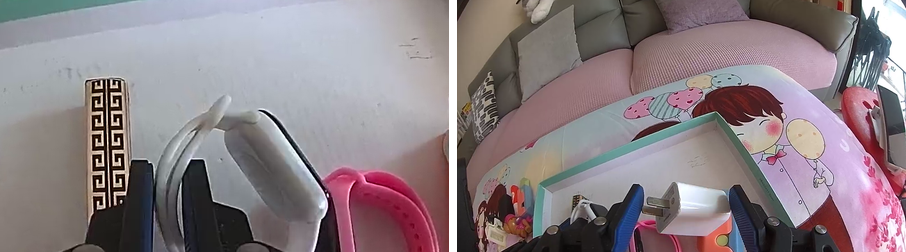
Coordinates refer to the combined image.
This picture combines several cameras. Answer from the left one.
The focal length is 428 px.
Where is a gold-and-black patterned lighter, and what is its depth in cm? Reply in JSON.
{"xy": [108, 147], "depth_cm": 14.2}
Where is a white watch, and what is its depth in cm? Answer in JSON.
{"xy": [265, 169], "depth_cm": 11.7}
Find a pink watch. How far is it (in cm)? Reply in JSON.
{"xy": [393, 225], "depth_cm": 14.6}
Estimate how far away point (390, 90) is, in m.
0.181
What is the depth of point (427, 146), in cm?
16.6
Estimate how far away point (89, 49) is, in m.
0.185
